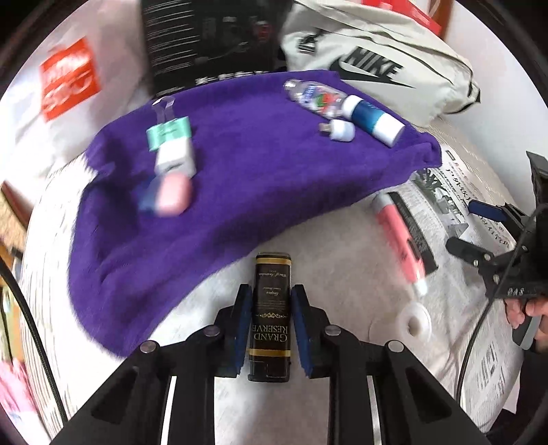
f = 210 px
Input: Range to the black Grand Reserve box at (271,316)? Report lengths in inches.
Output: 4.3 inches.
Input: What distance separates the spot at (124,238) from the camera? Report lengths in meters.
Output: 0.117 meters.
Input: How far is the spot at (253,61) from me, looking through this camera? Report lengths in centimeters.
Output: 25.5 centimeters.
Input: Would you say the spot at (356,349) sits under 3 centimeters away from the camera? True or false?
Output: False.
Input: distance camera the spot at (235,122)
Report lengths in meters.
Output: 0.208 meters.
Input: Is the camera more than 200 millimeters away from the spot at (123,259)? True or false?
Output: False.
